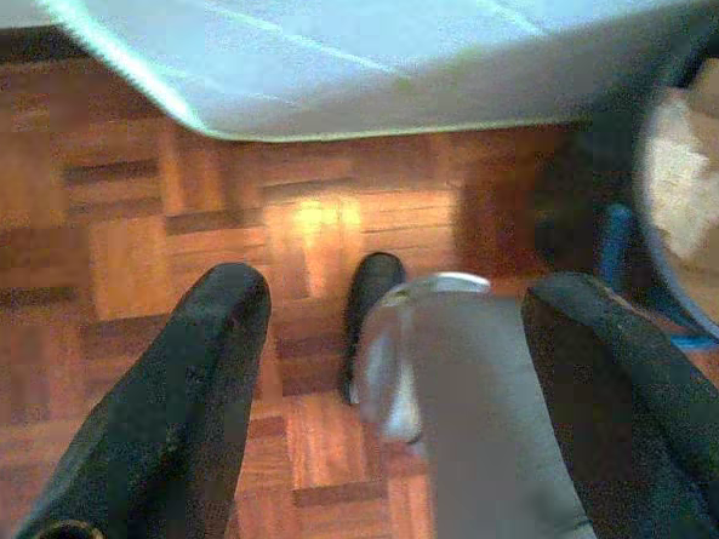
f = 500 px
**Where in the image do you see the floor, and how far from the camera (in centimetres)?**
(117, 245), 64.8 centimetres

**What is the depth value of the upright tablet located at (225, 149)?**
upright tablet not visible

